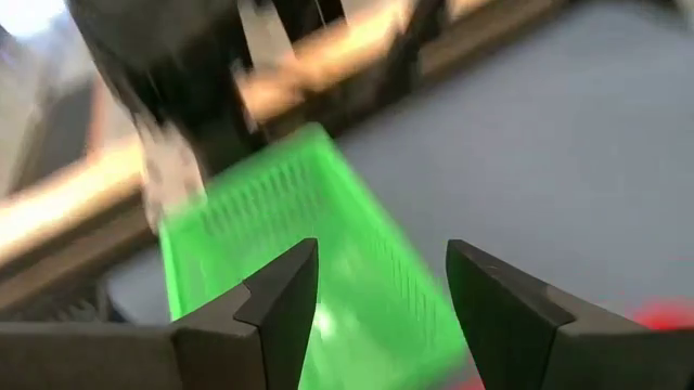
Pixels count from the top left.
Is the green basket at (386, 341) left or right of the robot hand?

Right, as far as I can tell.

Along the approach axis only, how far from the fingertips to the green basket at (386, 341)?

Still 6.0cm.

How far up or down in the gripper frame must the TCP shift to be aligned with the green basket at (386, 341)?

Moving 8.7cm down aligns it.

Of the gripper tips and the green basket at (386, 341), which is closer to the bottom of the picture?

The green basket at (386, 341) is closer to the bottom edge than the gripper tips.

